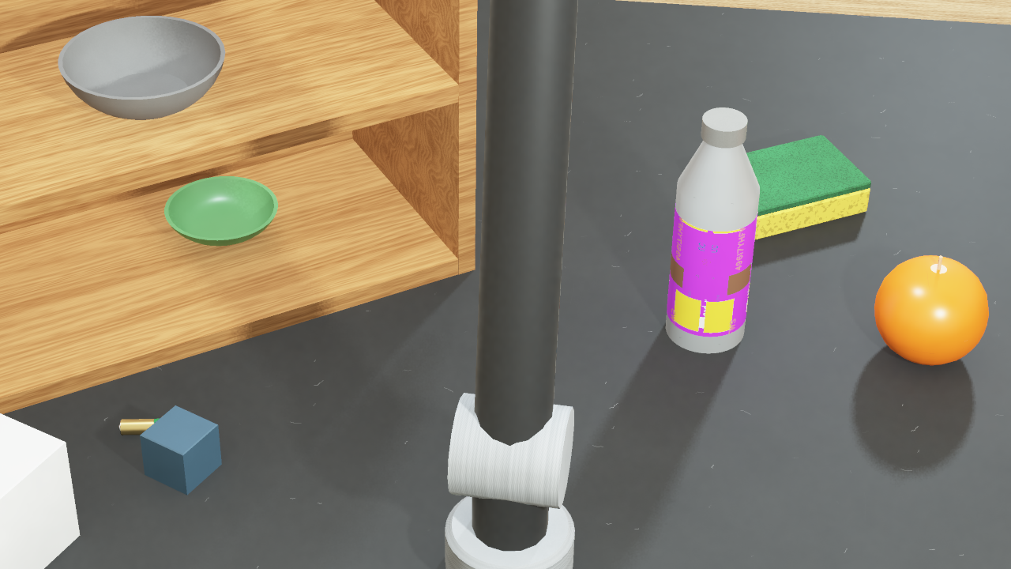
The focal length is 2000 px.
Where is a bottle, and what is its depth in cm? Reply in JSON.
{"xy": [713, 239], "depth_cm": 135.0}
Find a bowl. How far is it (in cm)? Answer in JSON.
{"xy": [142, 65], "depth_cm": 138.2}
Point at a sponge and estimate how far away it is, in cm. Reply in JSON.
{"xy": [806, 186], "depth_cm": 152.9}
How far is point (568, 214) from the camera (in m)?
1.544
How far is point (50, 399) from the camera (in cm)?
135.8
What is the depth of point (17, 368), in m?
1.362
